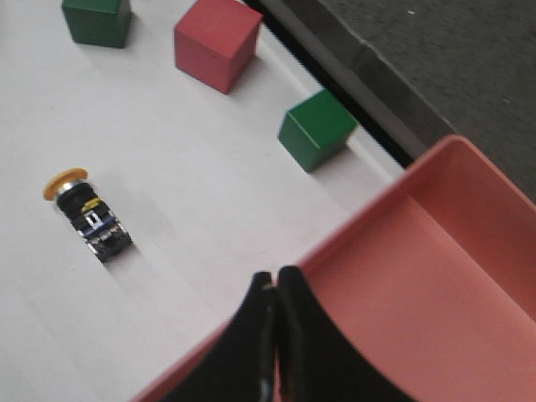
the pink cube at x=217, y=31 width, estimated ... 0.074 m
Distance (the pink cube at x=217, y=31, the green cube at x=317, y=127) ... 0.119 m
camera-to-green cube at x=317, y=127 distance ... 0.382 m
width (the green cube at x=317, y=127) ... 0.061 m
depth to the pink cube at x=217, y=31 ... 0.394 m
